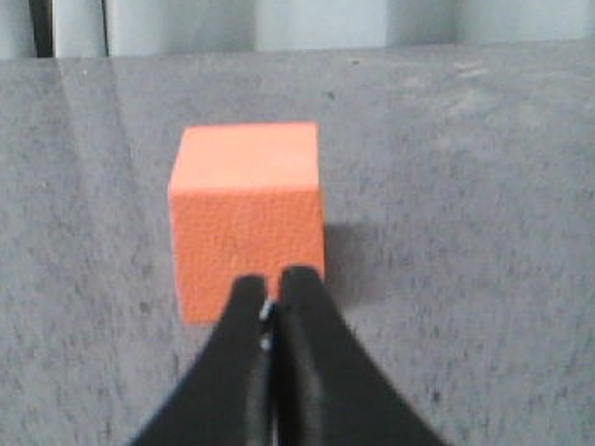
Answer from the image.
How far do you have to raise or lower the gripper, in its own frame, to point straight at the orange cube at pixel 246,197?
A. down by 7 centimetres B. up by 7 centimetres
A
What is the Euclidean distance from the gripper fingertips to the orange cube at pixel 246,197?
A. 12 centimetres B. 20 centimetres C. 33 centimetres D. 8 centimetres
B
